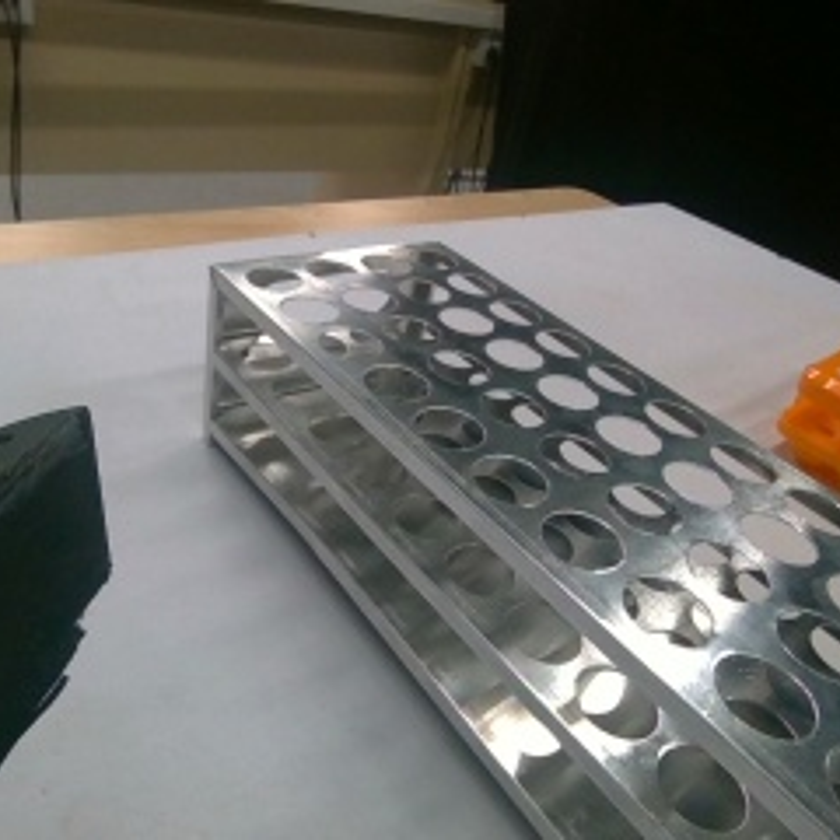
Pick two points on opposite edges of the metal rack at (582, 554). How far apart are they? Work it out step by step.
Real size ≈ 11.6 cm
Opposite edges: (436, 701), (748, 442)
Size in pixels = √((748 − 436)² + (701 − 442)²) = 405 px
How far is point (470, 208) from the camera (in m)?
0.67
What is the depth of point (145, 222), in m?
0.52
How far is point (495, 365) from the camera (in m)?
0.23
